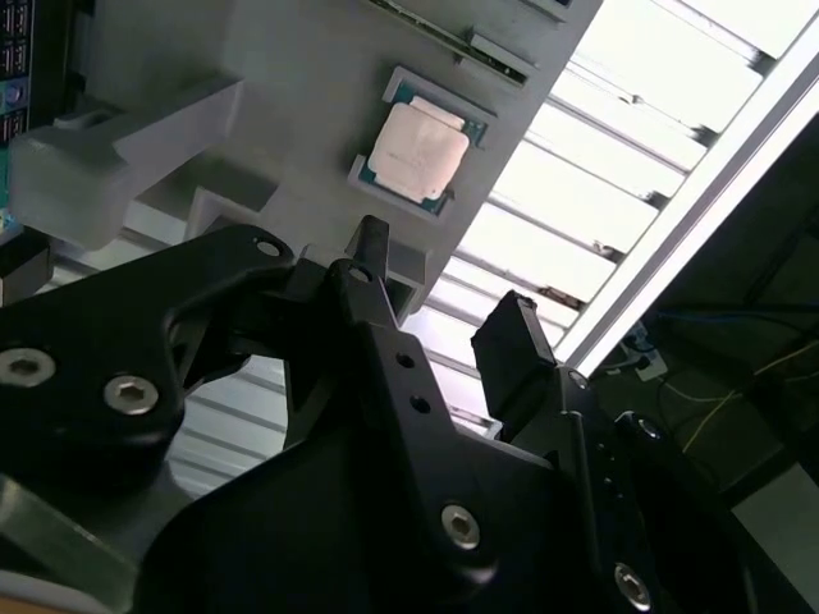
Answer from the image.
breadth of the cpu at (416, 150) (inches) ... 1.7
